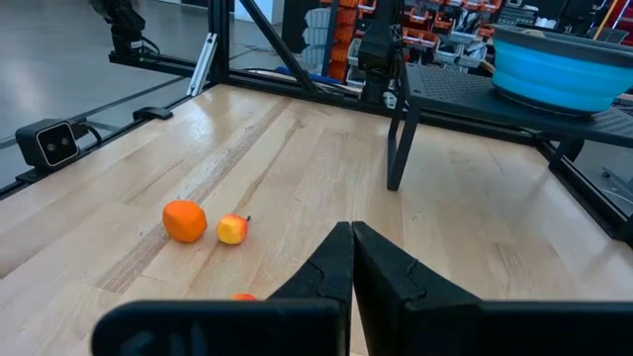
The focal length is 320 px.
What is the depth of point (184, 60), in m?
0.796
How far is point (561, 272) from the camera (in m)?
0.359
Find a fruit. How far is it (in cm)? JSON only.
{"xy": [183, 214], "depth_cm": 30.2}
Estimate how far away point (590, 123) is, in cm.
39.4
